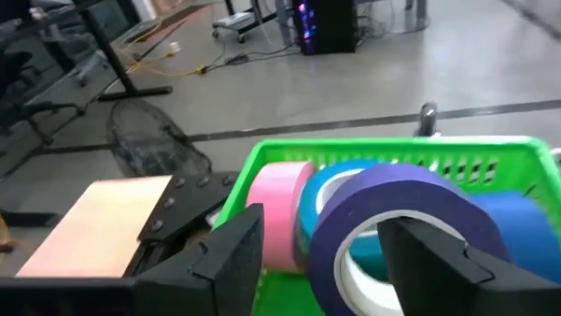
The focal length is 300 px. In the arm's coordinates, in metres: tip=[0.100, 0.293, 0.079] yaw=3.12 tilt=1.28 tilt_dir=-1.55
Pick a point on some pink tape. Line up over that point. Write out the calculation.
Pink tape: at (278, 206)
Where the gripper would land: (323, 223)
Offset right in the picture ≈ -0.021 m
Offset up in the picture ≈ 0.030 m
Picture right, in the arm's axes = (cos(yaw), sin(yaw)) = (cos(3.12), sin(3.12)) = (-1.000, 0.022)
Picture up, in the arm's axes = (-sin(yaw), cos(yaw)) = (-0.022, -1.000)
Move = offset right × picture right + offset up × picture up = -0.021 × (-1.000, 0.022) + 0.030 × (-0.022, -1.000) = (0.020, -0.030) m
New position = tip + move = (0.100, 0.293) + (0.020, -0.030) = (0.120, 0.263) m
Distance to move = √(0.020² + (-0.030)²) = 0.036 m
Lined up to begin with (within 0.02 m)? 0.036 ≥ 0.02, so no
